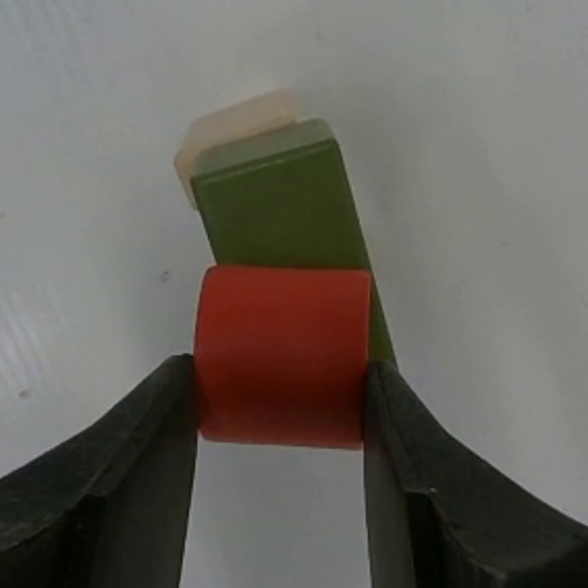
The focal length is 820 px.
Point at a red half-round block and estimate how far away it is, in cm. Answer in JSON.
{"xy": [281, 333], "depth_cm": 15.6}
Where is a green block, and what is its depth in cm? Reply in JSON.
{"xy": [273, 192], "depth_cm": 16.0}
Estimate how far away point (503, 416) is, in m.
0.281
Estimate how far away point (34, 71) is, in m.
0.234
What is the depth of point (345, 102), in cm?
24.3
